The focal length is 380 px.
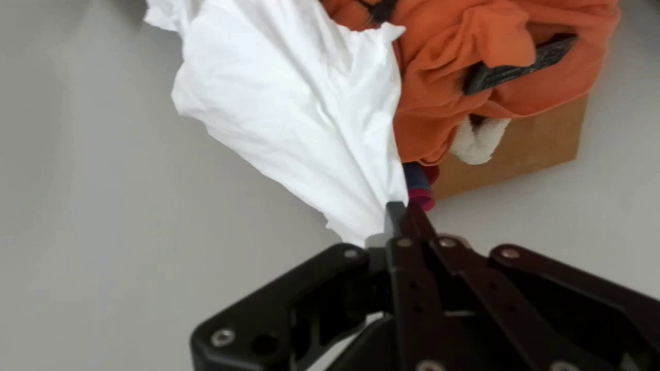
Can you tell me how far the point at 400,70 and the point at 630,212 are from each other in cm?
71.4

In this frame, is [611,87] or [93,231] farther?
[611,87]

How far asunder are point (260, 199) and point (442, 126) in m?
0.327

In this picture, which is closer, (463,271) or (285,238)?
(463,271)

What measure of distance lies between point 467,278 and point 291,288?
0.154 ft

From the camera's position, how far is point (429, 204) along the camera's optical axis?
711 millimetres

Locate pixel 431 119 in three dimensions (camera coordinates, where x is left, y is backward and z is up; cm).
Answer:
(-14.8, -56.4, 10.0)

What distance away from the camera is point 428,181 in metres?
0.721

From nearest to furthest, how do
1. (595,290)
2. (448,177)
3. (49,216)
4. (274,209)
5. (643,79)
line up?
(595,290), (49,216), (274,209), (448,177), (643,79)

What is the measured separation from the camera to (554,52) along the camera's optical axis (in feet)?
1.767

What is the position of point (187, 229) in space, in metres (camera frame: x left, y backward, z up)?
(0.235, -0.616, -0.069)

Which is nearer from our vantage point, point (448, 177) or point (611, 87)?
point (448, 177)

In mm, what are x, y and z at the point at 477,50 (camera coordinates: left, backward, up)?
(-167, -437, 158)

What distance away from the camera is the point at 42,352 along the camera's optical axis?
0.544 m

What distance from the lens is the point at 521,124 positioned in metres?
0.727

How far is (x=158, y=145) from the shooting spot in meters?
0.593

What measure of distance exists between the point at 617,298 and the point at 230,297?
62.0 cm

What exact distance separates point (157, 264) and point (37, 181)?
0.200m

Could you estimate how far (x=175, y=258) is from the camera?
61.0cm

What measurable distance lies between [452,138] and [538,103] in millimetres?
163

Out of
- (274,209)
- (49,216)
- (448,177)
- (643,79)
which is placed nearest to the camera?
(49,216)

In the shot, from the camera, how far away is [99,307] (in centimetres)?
57.1

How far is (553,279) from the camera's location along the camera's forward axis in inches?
4.22
